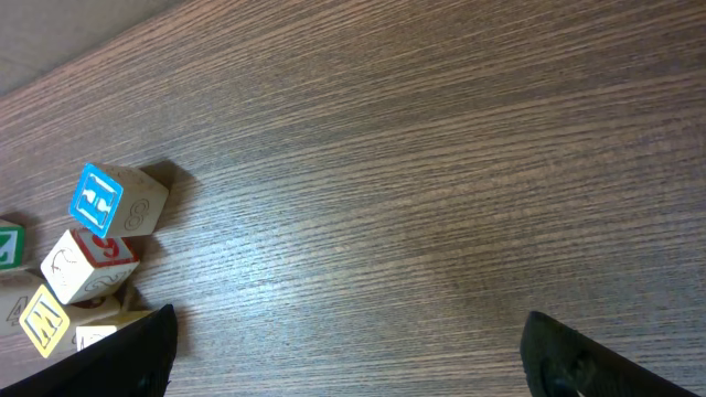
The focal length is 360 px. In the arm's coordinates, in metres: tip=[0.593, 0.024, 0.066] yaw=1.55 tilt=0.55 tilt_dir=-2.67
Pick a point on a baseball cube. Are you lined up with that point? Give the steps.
Baseball cube: at (50, 320)
Spot straight below the gripper: (393, 280)
Error right in the picture ≈ -0.178 m
Error up in the picture ≈ -0.028 m
Picture right, in the arm's axes = (cos(yaw), sin(yaw)) = (cos(1.55), sin(1.55)) = (0.021, 1.000)
Picture up, in the arm's axes = (-sin(yaw), cos(yaw)) = (-1.000, 0.021)
Move = error right * picture right + error up * picture up = -0.178 * (0.021, 1.000) + (-0.028) * (-1.000, 0.021) = (0.024, -0.179) m
Target = tip + move = (0.593, 0.024) + (0.024, -0.179) = (0.617, -0.155) m
Length of the move = sqrt(0.024^2 + (-0.179)^2) = 0.181 m
Lined up (within 0.02 m)? 0.181 >= 0.02, so no
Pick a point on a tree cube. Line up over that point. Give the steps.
Tree cube: at (118, 200)
Spot straight below the gripper: (393, 280)
Error right in the picture ≈ -0.134 m
Error up in the picture ≈ 0.035 m
Picture right, in the arm's axes = (cos(yaw), sin(yaw)) = (cos(1.55), sin(1.55)) = (0.021, 1.000)
Picture up, in the arm's axes = (-sin(yaw), cos(yaw)) = (-1.000, 0.021)
Move = error right * picture right + error up * picture up = -0.134 * (0.021, 1.000) + 0.035 * (-1.000, 0.021) = (-0.038, -0.133) m
Target = tip + move = (0.593, 0.024) + (-0.038, -0.133) = (0.555, -0.109) m
Length of the move = sqrt((-0.038)^2 + (-0.133)^2) = 0.138 m
Already lined up (within 0.02 m)? 0.138 >= 0.02, so no
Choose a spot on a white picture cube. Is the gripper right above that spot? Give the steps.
White picture cube: at (20, 282)
Spot straight below the gripper: (393, 280)
Error right in the picture ≈ -0.235 m
Error up in the picture ≈ -0.016 m
Picture right, in the arm's axes = (cos(yaw), sin(yaw)) = (cos(1.55), sin(1.55)) = (0.021, 1.000)
Picture up, in the arm's axes = (-sin(yaw), cos(yaw)) = (-1.000, 0.021)
Move = error right * picture right + error up * picture up = -0.235 * (0.021, 1.000) + (-0.016) * (-1.000, 0.021) = (0.011, -0.235) m
Target = tip + move = (0.593, 0.024) + (0.011, -0.235) = (0.604, -0.211) m
Length of the move = sqrt(0.011^2 + (-0.235)^2) = 0.235 m
Lined up (within 0.02 m)? 0.235 >= 0.02, so no
